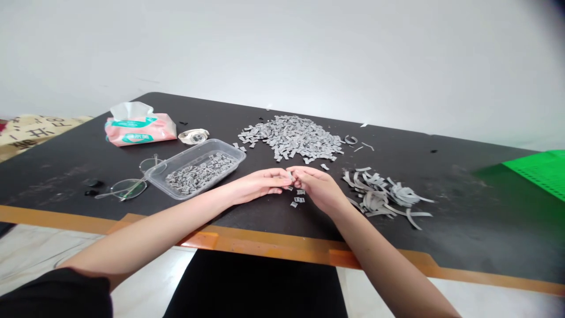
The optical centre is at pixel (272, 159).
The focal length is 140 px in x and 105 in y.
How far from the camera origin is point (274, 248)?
9.63 inches

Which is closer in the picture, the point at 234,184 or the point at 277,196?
the point at 234,184

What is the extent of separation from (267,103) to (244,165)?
1.293 ft

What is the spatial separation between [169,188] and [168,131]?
231mm

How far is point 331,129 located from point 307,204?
1.290ft

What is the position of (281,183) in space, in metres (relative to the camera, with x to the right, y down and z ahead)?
(0.015, 0.057, 0.244)

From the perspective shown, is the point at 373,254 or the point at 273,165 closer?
the point at 373,254

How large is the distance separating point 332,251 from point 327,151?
1.034ft

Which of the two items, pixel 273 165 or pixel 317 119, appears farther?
pixel 317 119

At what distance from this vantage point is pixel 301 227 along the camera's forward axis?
27.4 cm

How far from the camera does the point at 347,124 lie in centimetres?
57.3

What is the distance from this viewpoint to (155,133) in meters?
0.362

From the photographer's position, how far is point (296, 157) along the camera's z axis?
1.332 feet

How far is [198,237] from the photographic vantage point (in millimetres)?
246

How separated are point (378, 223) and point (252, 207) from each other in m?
0.282

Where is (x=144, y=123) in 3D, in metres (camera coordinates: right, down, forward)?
(-0.327, -0.117, 0.351)

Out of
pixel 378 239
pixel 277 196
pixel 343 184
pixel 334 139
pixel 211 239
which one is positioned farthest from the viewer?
pixel 334 139

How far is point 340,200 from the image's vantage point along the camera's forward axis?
0.758 ft

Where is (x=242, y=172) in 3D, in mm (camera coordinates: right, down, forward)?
(-78, 48, 353)

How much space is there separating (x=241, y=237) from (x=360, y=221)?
206 millimetres

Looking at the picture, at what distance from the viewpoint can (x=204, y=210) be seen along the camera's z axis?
0.732 feet

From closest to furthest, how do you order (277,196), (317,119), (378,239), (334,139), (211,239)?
(378,239)
(211,239)
(277,196)
(334,139)
(317,119)

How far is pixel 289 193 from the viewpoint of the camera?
1.048 feet
